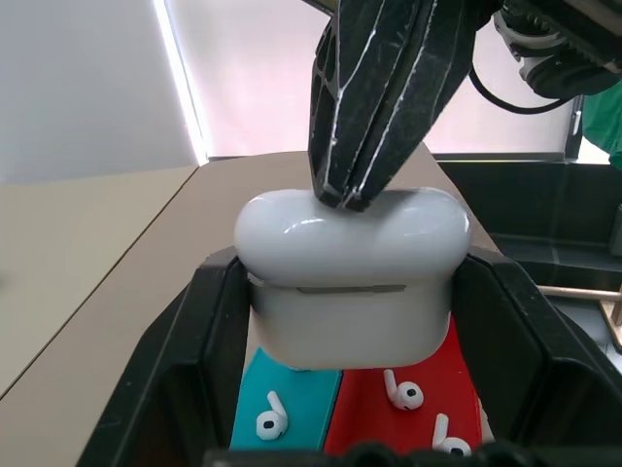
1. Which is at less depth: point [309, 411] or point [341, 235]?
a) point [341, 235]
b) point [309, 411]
a
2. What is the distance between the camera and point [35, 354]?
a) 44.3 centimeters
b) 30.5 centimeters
b
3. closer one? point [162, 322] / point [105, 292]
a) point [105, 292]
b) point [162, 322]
b
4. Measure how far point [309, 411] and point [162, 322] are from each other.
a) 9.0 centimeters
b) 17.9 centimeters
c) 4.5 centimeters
b
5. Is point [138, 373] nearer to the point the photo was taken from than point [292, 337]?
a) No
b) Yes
b
